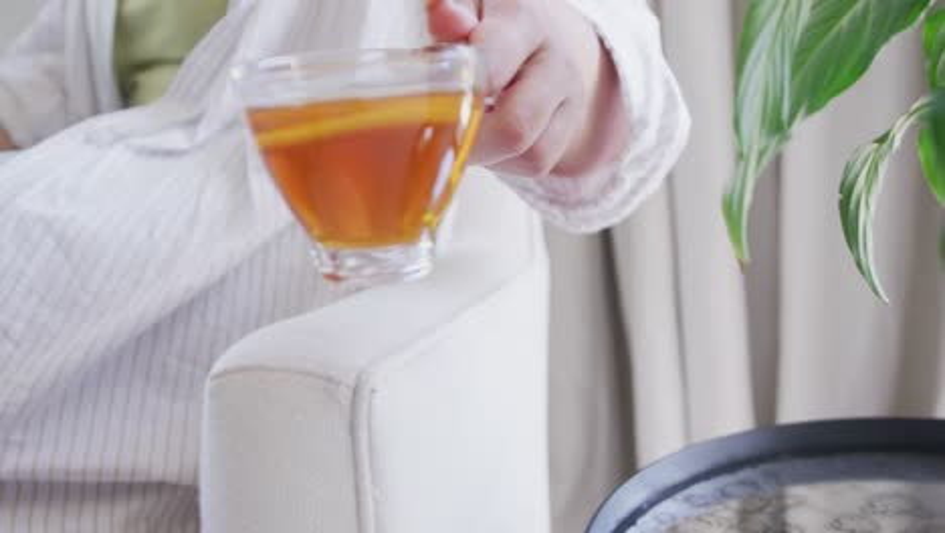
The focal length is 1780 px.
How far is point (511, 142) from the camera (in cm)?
76.0
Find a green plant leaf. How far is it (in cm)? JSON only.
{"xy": [869, 190], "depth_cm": 76.3}
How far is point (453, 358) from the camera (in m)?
0.832
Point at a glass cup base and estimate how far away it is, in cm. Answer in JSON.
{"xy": [376, 263], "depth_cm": 68.2}
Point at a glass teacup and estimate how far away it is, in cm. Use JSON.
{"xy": [366, 148], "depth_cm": 65.3}
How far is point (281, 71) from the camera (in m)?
0.657
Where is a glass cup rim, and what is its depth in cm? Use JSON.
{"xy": [346, 59], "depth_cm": 64.6}
